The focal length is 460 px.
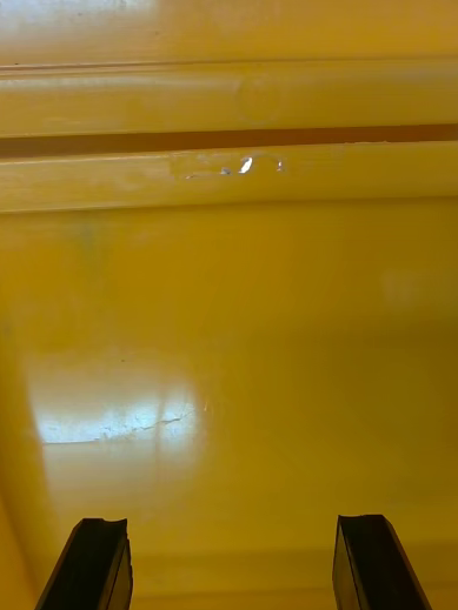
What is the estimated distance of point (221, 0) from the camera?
167 millimetres

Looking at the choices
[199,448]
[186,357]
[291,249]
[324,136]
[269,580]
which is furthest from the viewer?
[269,580]

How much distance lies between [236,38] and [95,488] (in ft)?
0.776

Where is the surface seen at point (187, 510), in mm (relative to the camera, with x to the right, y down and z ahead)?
(-24, 122, 270)

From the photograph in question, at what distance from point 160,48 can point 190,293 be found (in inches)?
3.89

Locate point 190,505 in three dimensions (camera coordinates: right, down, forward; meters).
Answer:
(-0.023, 0.118, 0.268)

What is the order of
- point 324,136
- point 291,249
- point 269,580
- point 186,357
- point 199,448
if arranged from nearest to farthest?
point 324,136 < point 291,249 < point 186,357 < point 199,448 < point 269,580

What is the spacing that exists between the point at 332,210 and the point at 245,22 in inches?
3.10

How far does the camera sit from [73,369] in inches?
9.06

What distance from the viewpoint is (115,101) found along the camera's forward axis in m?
0.121

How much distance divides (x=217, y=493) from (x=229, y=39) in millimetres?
227

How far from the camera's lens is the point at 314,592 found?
298 mm

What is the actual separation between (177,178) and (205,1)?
0.083m

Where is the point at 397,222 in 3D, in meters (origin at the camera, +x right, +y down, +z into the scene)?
(0.073, -0.036, 0.200)

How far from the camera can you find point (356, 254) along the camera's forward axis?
20.5 cm

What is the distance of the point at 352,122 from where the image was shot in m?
0.123

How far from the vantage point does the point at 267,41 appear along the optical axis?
0.564ft

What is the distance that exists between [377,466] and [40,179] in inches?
8.82

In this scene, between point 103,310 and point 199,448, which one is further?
point 199,448

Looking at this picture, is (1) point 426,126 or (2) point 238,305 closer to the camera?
(1) point 426,126

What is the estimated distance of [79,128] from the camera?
12.4cm

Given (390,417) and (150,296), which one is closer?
(150,296)

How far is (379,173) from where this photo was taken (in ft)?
0.421
